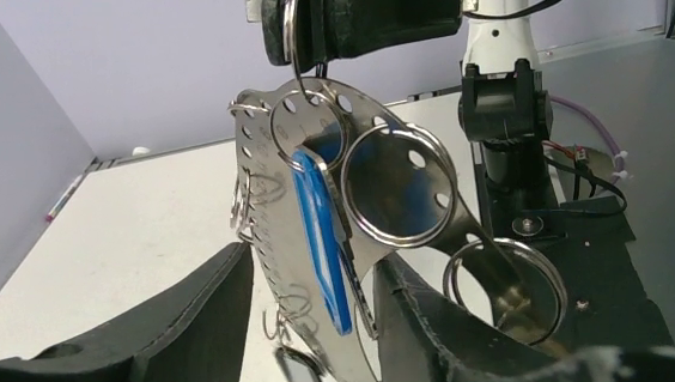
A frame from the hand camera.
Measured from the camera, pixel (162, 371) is 69 mm away.
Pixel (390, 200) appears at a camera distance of 107 mm.
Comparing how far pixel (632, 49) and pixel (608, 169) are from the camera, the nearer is pixel (608, 169).
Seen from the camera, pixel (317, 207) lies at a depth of 109 mm.
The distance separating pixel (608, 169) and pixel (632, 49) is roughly 263 mm.
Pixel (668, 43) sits 714 mm from the camera.
